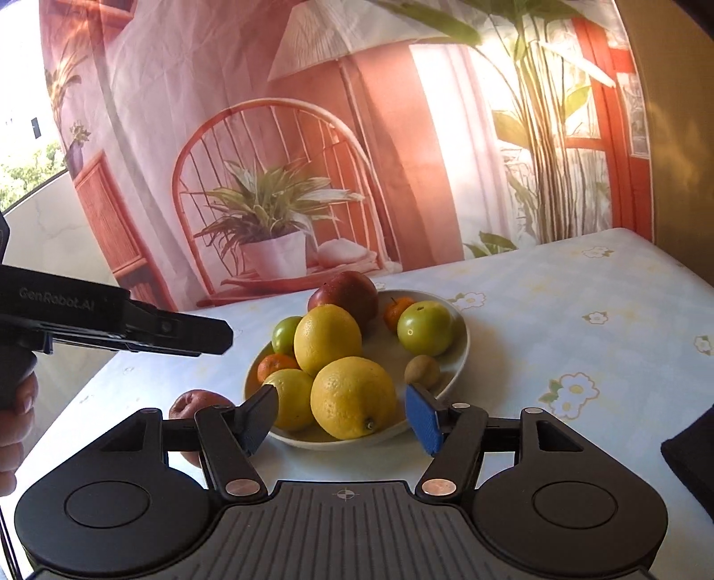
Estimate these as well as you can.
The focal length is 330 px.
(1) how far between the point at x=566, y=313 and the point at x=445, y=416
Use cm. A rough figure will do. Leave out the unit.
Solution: 24
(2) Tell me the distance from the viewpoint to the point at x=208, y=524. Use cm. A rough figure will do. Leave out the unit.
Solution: 5
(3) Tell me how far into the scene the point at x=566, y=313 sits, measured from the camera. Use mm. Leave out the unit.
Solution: 255
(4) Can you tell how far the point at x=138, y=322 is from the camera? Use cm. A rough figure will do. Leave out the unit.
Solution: 12
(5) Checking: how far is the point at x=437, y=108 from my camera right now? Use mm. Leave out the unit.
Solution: 412
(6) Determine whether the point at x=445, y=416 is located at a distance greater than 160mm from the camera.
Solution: Nope.
